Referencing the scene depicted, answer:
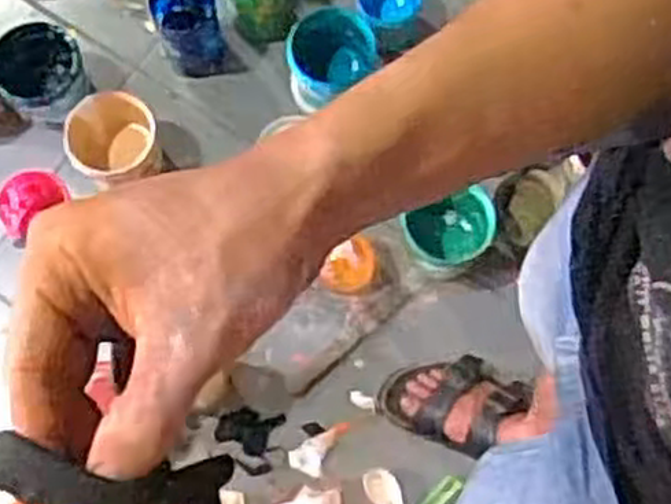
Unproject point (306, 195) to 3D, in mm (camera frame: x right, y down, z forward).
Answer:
(-10, -19, 337)

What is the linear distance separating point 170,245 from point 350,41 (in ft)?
3.954

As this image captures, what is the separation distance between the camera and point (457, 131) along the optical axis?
371mm

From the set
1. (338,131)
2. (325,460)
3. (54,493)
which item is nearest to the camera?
(54,493)

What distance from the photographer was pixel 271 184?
0.335 m

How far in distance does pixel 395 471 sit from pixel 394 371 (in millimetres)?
136

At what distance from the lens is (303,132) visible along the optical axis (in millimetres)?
351

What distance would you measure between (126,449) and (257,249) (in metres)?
0.073

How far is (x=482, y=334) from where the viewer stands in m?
1.427

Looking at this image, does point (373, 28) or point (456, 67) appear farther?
point (373, 28)

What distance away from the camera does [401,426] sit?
1.420 meters

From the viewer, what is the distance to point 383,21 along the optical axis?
152.1 centimetres

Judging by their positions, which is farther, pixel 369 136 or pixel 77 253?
pixel 369 136

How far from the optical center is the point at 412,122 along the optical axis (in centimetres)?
36.1

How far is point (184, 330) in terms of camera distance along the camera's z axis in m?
0.310

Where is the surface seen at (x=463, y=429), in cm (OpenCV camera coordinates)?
(16.9, 23.5, 136.7)

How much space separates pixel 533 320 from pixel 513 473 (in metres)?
0.140

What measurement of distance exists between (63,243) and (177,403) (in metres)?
0.063

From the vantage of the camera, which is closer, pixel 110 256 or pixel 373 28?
pixel 110 256

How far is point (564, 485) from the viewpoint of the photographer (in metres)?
0.662

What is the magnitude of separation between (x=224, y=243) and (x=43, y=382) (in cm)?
7.3

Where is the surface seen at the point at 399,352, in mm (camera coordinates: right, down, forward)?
(89, 139, 1423)

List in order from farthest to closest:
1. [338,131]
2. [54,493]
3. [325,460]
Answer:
[325,460] > [338,131] > [54,493]
